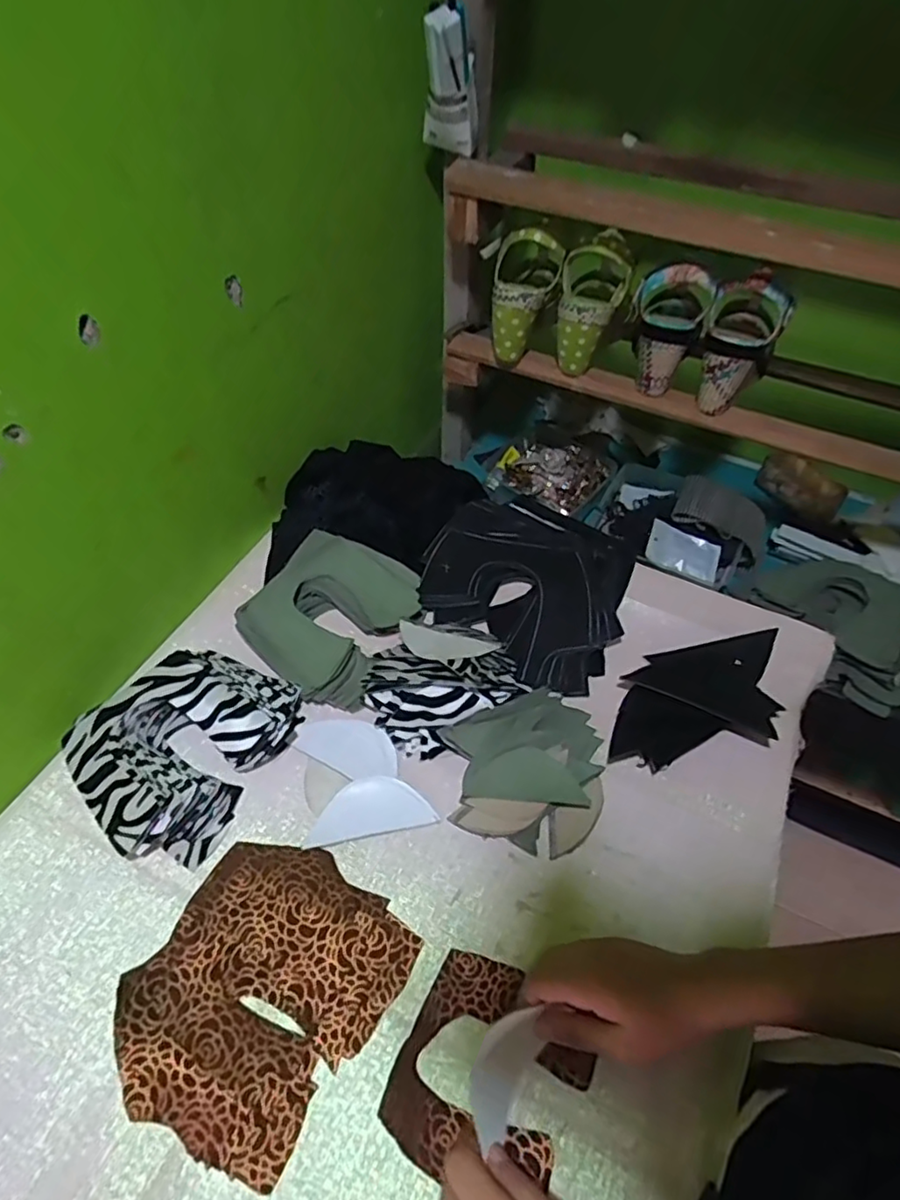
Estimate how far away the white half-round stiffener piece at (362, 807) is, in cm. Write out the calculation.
Edge pixels: (303, 843), (437, 815)
Physical size ≈ 11.8 cm
Size in pixels = √((437 − 303)² + (843 − 815)²) = 137 px
Focal length ≈ 630 px
Distance from the camera = focal length × physical size / size in pixels = 630 × 11.8 / 137 = 54.3 cm
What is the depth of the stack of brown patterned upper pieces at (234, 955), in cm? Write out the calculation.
Edge pixels: (319, 849), (142, 1122)
Physical size ≈ 23.5 cm
Size in pixels = √((319 − 142)² + (1122 − 849)²) = 325 px
Distance from the camera = focal length × physical size / size in pixels = 630 × 23.5 / 325 = 45.6 cm
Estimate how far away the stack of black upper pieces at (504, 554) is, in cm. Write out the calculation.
Edge pixels: (433, 543), (621, 637)
Physical size ≈ 23.1 cm
Size in pixels = √((621 − 433)² + (637 − 543)²) = 210 px
Distance from the camera = focal length × physical size / size in pixels = 630 × 23.1 / 210 = 69.3 cm
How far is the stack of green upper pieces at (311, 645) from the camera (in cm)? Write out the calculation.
Edge pixels: (390, 558), (306, 702)
Physical size ≈ 17.0 cm
Size in pixels = √((390 − 306)² + (702 − 558)²) = 167 px
Distance from the camera = focal length × physical size / size in pixels = 630 × 17.0 / 167 = 64.1 cm
